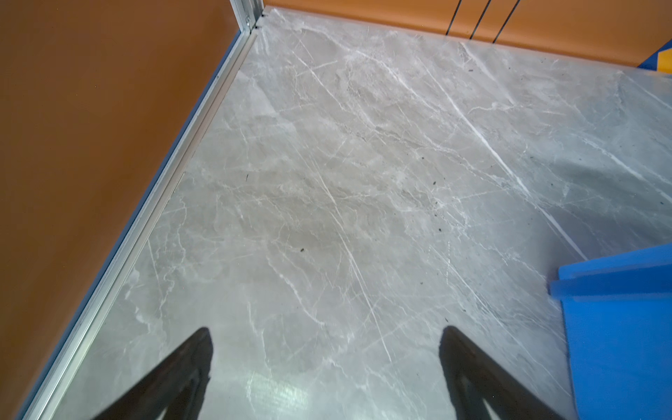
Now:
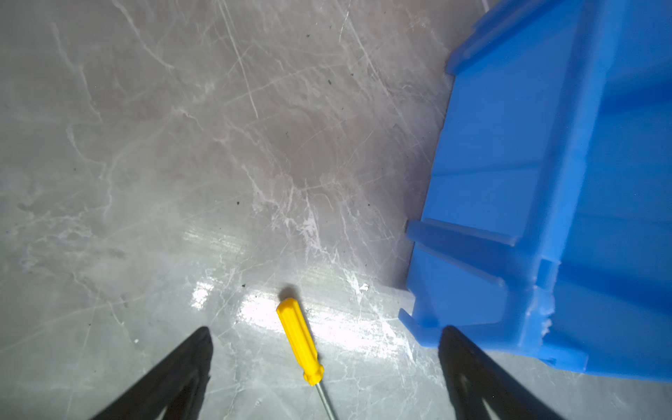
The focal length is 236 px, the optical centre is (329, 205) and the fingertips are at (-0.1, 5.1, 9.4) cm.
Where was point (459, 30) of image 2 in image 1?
[548, 258]
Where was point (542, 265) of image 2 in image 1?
out of view
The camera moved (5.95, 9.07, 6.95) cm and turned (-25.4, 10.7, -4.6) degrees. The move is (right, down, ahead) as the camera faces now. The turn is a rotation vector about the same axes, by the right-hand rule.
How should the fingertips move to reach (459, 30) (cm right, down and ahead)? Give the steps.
Match in image 1: (548, 258)
Lens distortion: small, but non-square pixels can throw off triangulation
Estimated depth ~ 20.1 cm
Right of the camera ~ 11.1 cm
Down from the camera ~ -14.0 cm
Offset = (right, down, depth) - fingertips = (11.1, -14.0, 20.1) - (-0.1, 5.1, 9.4) = (11.2, -19.1, 10.7) cm
Between the fingers? no
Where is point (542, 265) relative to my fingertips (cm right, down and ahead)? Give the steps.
Match in image 1: out of view, so can't triangulate
Estimated depth ~ 10.0 cm
Right of the camera ~ 9.1 cm
Down from the camera ~ 2.4 cm
Offset = (right, down, depth) - fingertips = (9.1, 2.4, 10.0) - (-0.1, 5.1, 9.4) = (9.2, -2.7, 0.6) cm
Between the fingers? no
